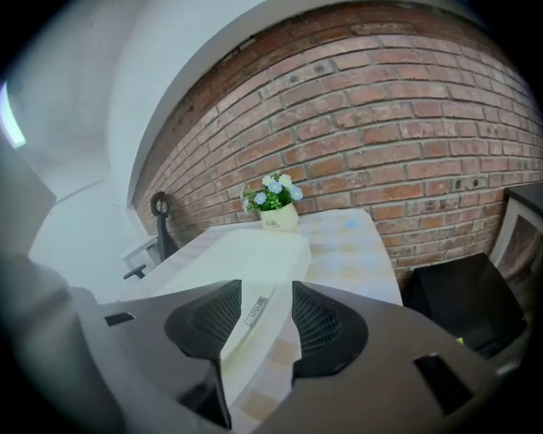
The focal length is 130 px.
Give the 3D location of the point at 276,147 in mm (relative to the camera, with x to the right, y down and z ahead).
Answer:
(20, -237, 393)

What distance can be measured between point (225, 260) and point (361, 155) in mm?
443

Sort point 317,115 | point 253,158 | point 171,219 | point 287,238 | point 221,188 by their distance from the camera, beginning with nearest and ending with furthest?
point 287,238, point 317,115, point 253,158, point 221,188, point 171,219

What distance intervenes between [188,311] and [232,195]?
0.548 meters

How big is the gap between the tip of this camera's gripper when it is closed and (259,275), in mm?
84

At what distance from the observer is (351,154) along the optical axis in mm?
311

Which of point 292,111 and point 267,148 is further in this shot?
point 267,148

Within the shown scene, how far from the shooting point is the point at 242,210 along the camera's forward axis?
57.7cm

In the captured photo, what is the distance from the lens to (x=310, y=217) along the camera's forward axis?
424 millimetres

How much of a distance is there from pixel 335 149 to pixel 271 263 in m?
0.355

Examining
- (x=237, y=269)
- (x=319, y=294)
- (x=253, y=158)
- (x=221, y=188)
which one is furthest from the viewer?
(x=221, y=188)

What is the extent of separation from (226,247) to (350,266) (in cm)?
26.3

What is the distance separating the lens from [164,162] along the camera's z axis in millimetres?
690

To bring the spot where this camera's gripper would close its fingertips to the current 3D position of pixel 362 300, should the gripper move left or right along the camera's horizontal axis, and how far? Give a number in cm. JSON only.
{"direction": "right", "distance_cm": 6.6}

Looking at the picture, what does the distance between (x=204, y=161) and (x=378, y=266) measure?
2.339ft

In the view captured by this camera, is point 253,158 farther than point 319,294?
Yes

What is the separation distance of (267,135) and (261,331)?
48.9 centimetres

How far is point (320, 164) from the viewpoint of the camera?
0.362 m

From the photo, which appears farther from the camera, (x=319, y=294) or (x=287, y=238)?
(x=287, y=238)

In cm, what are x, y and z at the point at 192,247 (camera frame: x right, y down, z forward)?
(-37.5, 14.3, 55.4)

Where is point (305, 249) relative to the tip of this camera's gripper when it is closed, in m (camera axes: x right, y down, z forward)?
(0.069, 0.002, 0.112)

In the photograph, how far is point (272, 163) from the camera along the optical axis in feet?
1.386

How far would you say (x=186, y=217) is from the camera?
2.747 feet

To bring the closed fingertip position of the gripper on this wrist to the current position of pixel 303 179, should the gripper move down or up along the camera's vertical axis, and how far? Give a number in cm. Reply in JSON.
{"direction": "up", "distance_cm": 18.2}

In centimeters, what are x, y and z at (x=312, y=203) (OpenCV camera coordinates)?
(14.7, -5.0, 42.9)

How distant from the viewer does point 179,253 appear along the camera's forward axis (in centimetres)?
55.1

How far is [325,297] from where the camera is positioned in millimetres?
74
